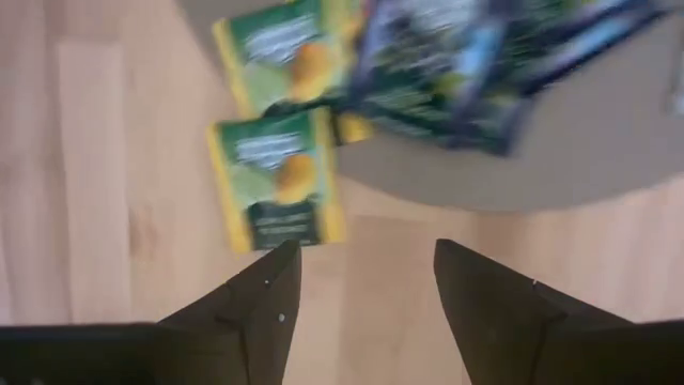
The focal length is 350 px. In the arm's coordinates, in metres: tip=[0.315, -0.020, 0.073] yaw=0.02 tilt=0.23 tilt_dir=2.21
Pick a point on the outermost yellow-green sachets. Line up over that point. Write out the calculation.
Outermost yellow-green sachets: pixel (278, 187)
Going straight down, the gripper lands at: (379, 202)
Offset right in the picture ≈ -0.055 m
Offset up in the picture ≈ 0.008 m
Picture right, in the arm's axes = (cos(yaw), sin(yaw)) = (cos(0.02), sin(0.02)) = (1.000, 0.020)
Picture up, in the arm's axes = (-sin(yaw), cos(yaw)) = (-0.020, 1.000)
Move = offset right × picture right + offset up × picture up = -0.055 × (1.000, 0.020) + 0.008 × (-0.020, 1.000) = (-0.055, 0.007) m
New position = tip + move = (0.315, -0.020) + (-0.055, 0.007) = (0.260, -0.013) m
Distance to move = √((-0.055)² + 0.007²) = 0.055 m
Already lined up (within 0.02 m)? 0.055 ≥ 0.02, so no
